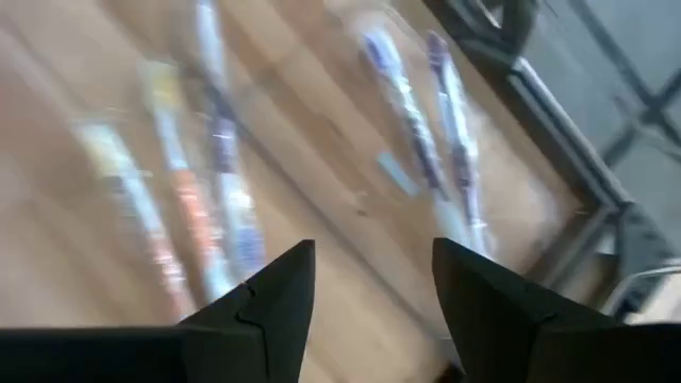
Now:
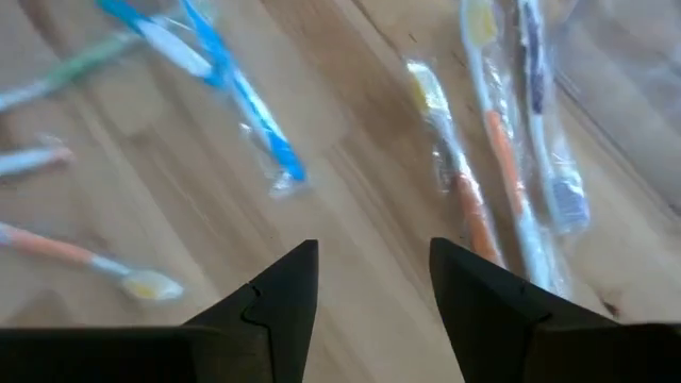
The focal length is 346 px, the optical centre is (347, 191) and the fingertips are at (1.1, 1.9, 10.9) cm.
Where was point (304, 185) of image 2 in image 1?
out of view
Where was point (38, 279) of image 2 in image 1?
out of view
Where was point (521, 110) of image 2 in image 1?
[208, 169]
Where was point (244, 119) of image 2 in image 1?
out of view
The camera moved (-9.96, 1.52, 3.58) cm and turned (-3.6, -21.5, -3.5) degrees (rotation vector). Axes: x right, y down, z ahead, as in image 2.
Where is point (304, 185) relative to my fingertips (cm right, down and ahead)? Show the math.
Match in image 1: out of view, so can't triangulate
Depth ≈ 21.0 cm
Right of the camera = (x − centre x) × depth / focal length = (304 − 347) × 21.0 / 346 = -2.6 cm
Down from the camera = (y − centre y) × depth / focal length = (185 − 191) × 21.0 / 346 = -0.4 cm
Offset = (right, down, depth) − fingertips = (-2.6, -0.4, 21.0) − (1.1, 1.9, 10.9) = (-3.7, -2.3, 10.1) cm
Between the fingers? no
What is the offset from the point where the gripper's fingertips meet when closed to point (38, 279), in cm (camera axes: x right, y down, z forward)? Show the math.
Match in image 1: out of view, so can't triangulate
Depth ≈ 23.1 cm
Right of the camera ≈ -20.9 cm
Down from the camera ≈ 5.9 cm
Offset = (right, down, depth) − fingertips = (-20.9, 5.9, 23.1) − (1.1, 1.9, 10.9) = (-22.0, 4.0, 12.2) cm
Between the fingers? no
